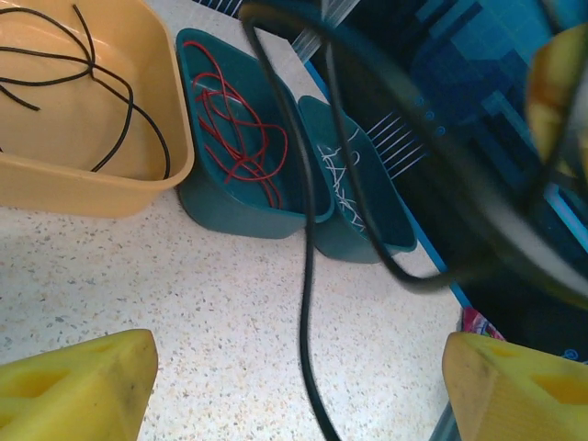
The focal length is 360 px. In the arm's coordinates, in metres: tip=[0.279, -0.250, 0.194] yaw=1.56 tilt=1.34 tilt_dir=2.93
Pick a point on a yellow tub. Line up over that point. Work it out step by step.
Yellow tub: pixel (93, 188)
Going straight down, the gripper lands: below the image
Offset right in the image: about -0.065 m
Offset up in the image: about 0.130 m
Image right, in the arm's axes = (cos(yaw), sin(yaw)) = (cos(1.56), sin(1.56)) = (0.011, 1.000)
Image up, in the arm's axes = (-sin(yaw), cos(yaw)) = (-1.000, 0.011)
Move = offset right * image right + offset up * image up = -0.065 * (0.011, 1.000) + 0.130 * (-1.000, 0.011) = (-0.131, -0.064) m
New position = tip + move = (0.279, -0.250) + (-0.131, -0.064) = (0.148, -0.314) m
Distance to move = sqrt((-0.131)^2 + (-0.064)^2) = 0.146 m
Lined up before moving (within 0.02 m)? 0.146 >= 0.02, so no
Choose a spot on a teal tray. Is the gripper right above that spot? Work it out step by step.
Teal tray: pixel (231, 211)
Going straight down, the gripper lands: below the image
Offset right in the image: about 0.032 m
Offset up in the image: about 0.179 m
Image right, in the arm's axes = (cos(yaw), sin(yaw)) = (cos(1.56), sin(1.56)) = (0.011, 1.000)
Image up, in the arm's axes = (-sin(yaw), cos(yaw)) = (-1.000, 0.011)
Move = offset right * image right + offset up * image up = 0.032 * (0.011, 1.000) + 0.179 * (-1.000, 0.011) = (-0.179, 0.034) m
New position = tip + move = (0.279, -0.250) + (-0.179, 0.034) = (0.100, -0.216) m
Distance to move = sqrt((-0.179)^2 + 0.034^2) = 0.182 m
Lined up (within 0.02 m)? 0.182 >= 0.02, so no
